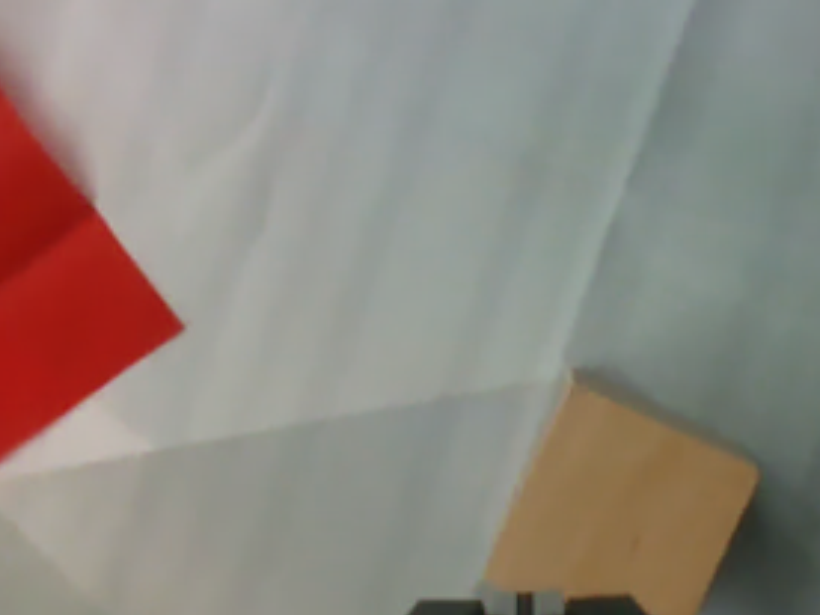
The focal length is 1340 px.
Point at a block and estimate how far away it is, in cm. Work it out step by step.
Position in the image: (637, 494)
Edges: (527, 477), (716, 564)
Span in pixels = sqrt((716 - 527)**2 + (564 - 477)**2) = 208 px
Actual span ~ 5.7 cm
Depth = focal length * actual span / span in pixels = 1340 * 5.7 / 208 = 36.7 cm
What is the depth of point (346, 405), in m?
0.42
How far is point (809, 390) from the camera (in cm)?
42.7
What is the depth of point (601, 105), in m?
0.43
